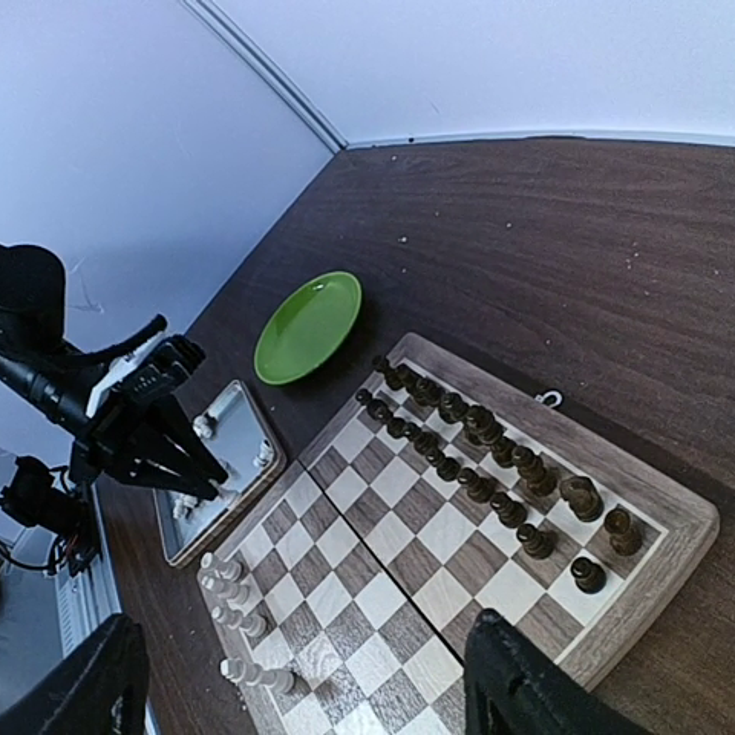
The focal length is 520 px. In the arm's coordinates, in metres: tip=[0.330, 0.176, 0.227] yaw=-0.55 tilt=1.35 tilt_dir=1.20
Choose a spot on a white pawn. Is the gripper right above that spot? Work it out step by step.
White pawn: at (250, 623)
Where the gripper would land: (566, 717)
Offset right in the picture ≈ -0.195 m
Offset up in the picture ≈ 0.108 m
Picture right, in the arm's axes = (cos(yaw), sin(yaw)) = (cos(-0.55), sin(-0.55)) = (0.853, -0.523)
Picture up, in the arm's axes = (-sin(yaw), cos(yaw)) = (0.523, 0.853)
Move = offset right × picture right + offset up × picture up = -0.195 × (0.853, -0.523) + 0.108 × (0.523, 0.853) = (-0.110, 0.194) m
Goal = tip + move = (0.330, 0.176) + (-0.110, 0.194) = (0.220, 0.370) m
Length of the move = √((-0.110)² + 0.194²) = 0.223 m
Lined up (within 0.02 m)? 0.223 ≥ 0.02, so no
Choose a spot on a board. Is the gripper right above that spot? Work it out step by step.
Board: at (372, 657)
Where the gripper would land: (566, 717)
Offset right in the picture ≈ -0.100 m
Offset up in the picture ≈ 0.062 m
Picture right, in the arm's axes = (cos(yaw), sin(yaw)) = (cos(-0.55), sin(-0.55)) = (0.853, -0.523)
Picture up, in the arm's axes = (-sin(yaw), cos(yaw)) = (0.523, 0.853)
Move = offset right × picture right + offset up × picture up = -0.100 × (0.853, -0.523) + 0.062 × (0.523, 0.853) = (-0.053, 0.105) m
Goal = tip + move = (0.330, 0.176) + (-0.053, 0.105) = (0.277, 0.281) m
Length of the move = √((-0.053)² + 0.105²) = 0.118 m
Lined up (within 0.02 m)? 0.118 ≥ 0.02, so no
